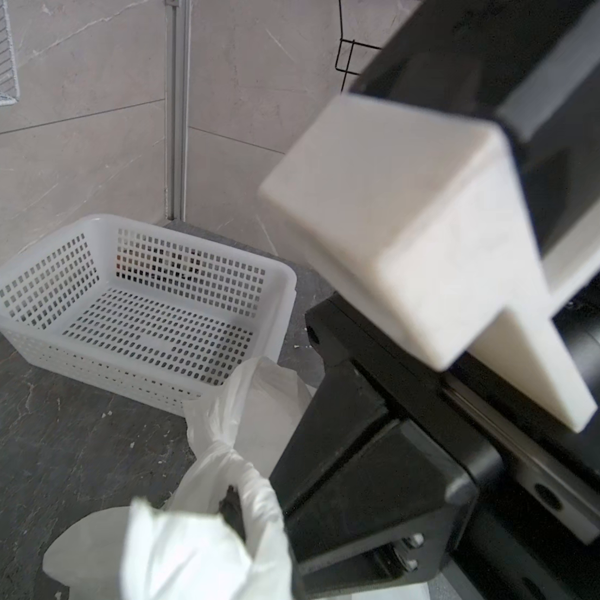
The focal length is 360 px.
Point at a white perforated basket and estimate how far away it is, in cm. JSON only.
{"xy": [139, 308], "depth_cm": 58.7}
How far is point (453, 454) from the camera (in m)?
0.085
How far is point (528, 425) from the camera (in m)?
0.084
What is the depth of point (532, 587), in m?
0.091
